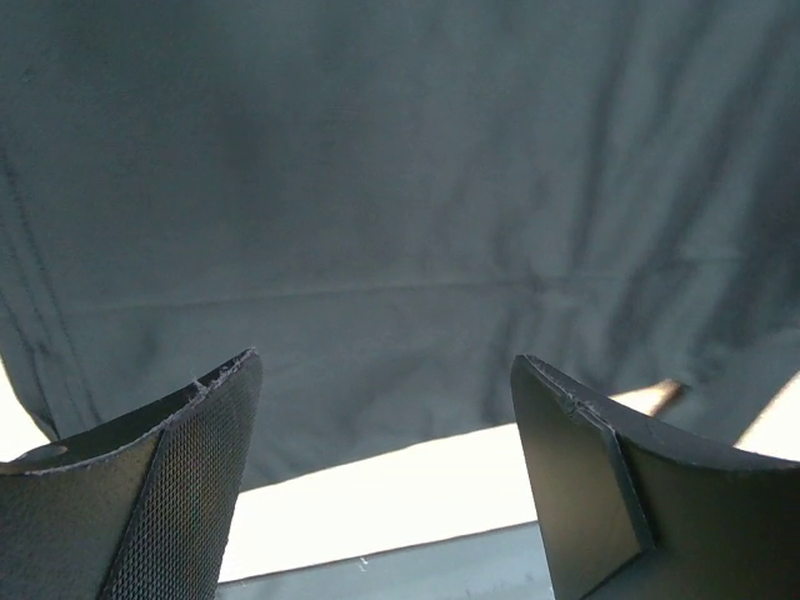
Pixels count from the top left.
Can you tell me the distance from the gripper's fingers to the black cloth at 395,196? Give it in centimeters. Roughly is fine.
9 cm
